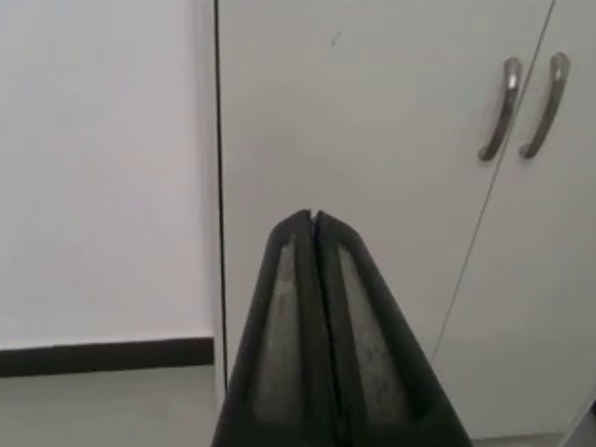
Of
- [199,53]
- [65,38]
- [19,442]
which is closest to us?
[199,53]

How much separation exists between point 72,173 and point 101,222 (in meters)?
0.08

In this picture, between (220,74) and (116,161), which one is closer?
(220,74)

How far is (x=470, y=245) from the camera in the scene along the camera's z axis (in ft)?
1.90

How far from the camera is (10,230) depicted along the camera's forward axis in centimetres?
78.7

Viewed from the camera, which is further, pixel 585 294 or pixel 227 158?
pixel 585 294

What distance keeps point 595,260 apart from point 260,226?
350mm

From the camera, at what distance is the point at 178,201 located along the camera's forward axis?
80.5 centimetres

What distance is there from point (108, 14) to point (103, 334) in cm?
50.6

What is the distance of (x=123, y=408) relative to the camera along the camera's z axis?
3.085 feet

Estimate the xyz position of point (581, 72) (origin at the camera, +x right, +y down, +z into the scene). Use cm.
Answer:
(20.9, -11.1, 47.8)

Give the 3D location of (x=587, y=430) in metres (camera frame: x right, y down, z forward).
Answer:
(0.460, 0.331, 0.997)

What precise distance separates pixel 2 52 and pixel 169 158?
0.21m

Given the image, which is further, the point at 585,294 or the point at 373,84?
the point at 585,294

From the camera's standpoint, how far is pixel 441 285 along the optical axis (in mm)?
609

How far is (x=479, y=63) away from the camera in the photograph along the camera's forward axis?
0.45 m

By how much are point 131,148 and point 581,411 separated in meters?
0.66

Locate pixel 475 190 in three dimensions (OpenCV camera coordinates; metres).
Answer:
(0.148, -0.027, 0.534)

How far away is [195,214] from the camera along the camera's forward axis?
2.684 ft

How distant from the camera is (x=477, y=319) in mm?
655

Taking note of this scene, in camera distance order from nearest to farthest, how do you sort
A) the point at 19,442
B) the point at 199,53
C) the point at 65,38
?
the point at 199,53
the point at 65,38
the point at 19,442

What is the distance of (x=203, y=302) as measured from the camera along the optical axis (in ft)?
3.06

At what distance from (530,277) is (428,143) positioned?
0.727 feet
